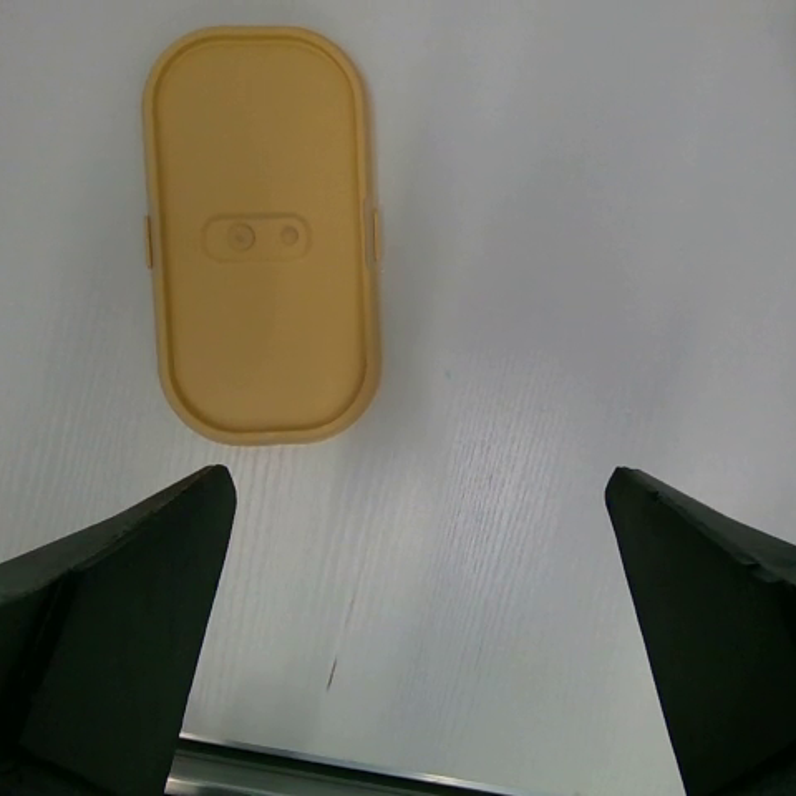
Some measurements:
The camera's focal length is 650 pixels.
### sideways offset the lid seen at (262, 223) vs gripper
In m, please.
0.076 m to the left, approximately.

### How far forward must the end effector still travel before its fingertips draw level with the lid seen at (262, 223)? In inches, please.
Around 6.6 in to go.

